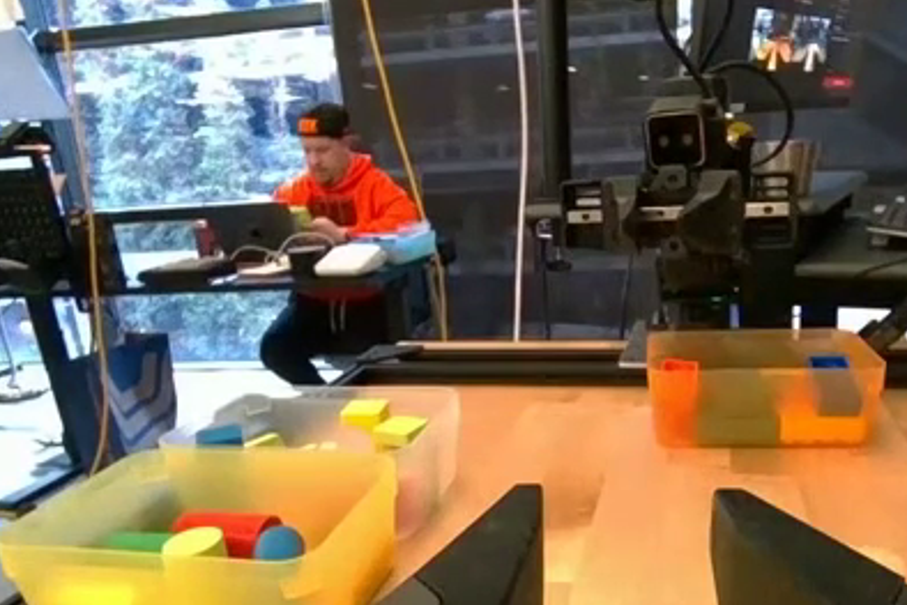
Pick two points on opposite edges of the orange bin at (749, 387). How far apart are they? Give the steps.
Physical size ≈ 17.9 cm
Edge pixels: (650, 387), (882, 387)
Size in pixels = 882 - 650 = 232 px
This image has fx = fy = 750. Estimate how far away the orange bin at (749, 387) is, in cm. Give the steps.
Distance = focal length · physical size / size in pixels = 750 · 17.9 / 232 = 57.9 cm
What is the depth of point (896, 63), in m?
3.244
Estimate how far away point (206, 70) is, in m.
3.473
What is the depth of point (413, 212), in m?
2.800
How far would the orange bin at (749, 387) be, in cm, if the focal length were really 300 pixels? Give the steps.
Distance = focal length · physical size / size in pixels = 300 · 17.9 / 232 = 23.1 cm
